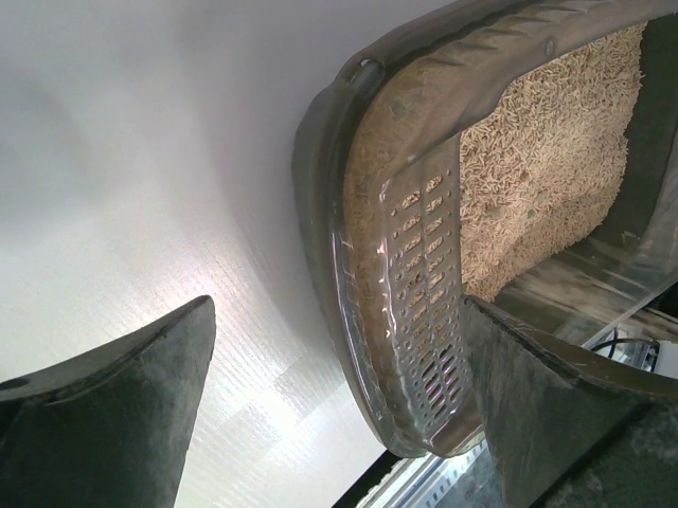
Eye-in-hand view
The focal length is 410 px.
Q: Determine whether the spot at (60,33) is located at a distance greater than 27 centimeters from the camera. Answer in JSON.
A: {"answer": false}
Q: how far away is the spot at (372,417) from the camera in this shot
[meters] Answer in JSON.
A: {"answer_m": 0.216}
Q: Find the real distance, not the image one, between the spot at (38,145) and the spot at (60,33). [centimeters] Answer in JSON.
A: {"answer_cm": 3.9}
